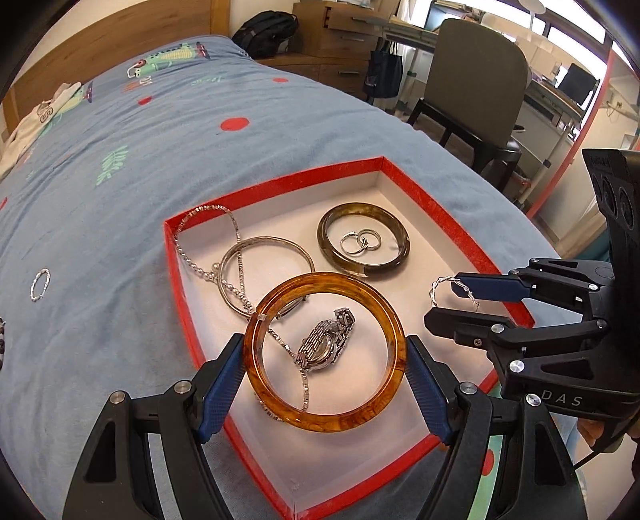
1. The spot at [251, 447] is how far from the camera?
Seen from the camera, the spot at [251, 447] lies at a depth of 11.2 cm.
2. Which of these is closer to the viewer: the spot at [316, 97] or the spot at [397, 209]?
Weighing the spot at [316, 97] against the spot at [397, 209] for camera distance, the nearer is the spot at [397, 209].
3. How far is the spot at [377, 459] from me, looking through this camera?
The spot at [377, 459] sits 11.7 cm from the camera.
